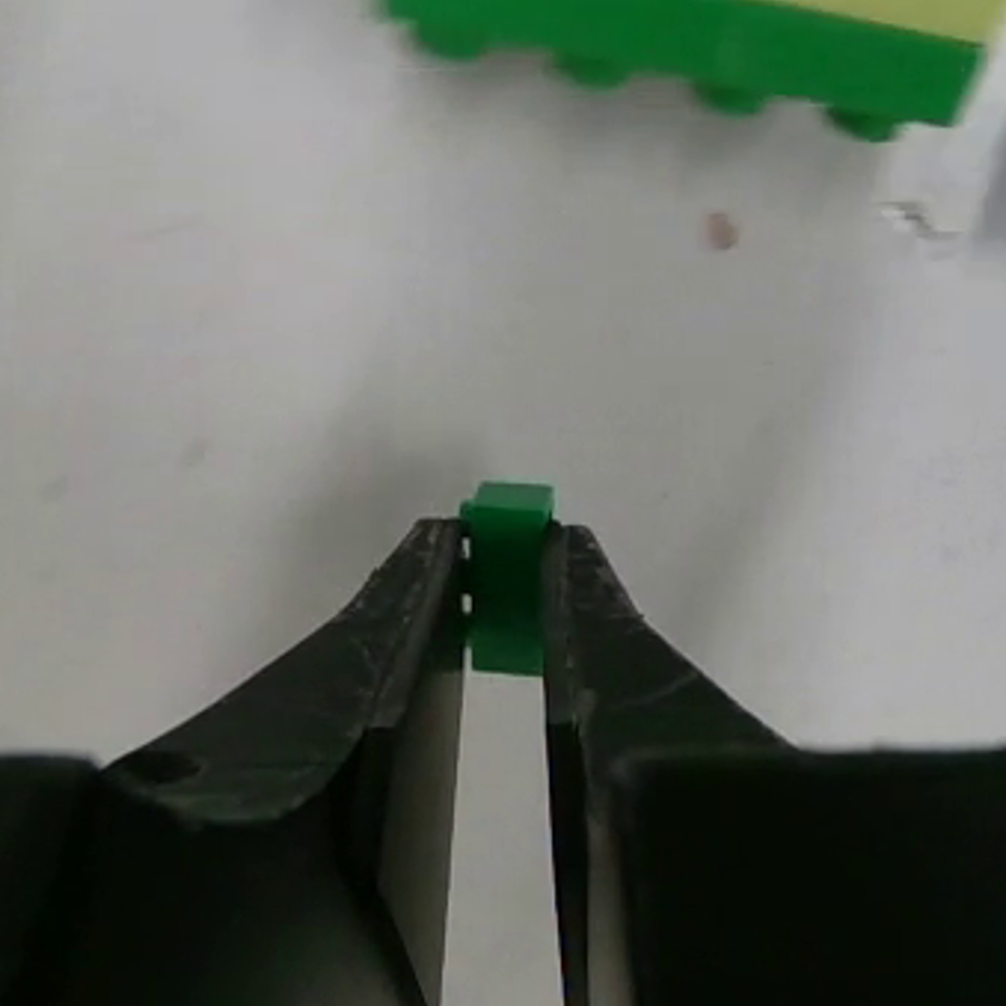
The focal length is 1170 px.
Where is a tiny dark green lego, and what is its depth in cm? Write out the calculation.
Position in the image: (508, 520)
Opposite edges: (495, 673), (509, 484)
Size in the image = √((509 - 495)² + (673 - 484)²) = 190 px
True size ≈ 2.4 cm
Distance from the camera = focal length × true size / size in the image = 1170 × 2.4 / 190 = 14.8 cm
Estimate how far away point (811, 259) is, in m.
0.157
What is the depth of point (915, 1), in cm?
11.4
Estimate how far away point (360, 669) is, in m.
0.094
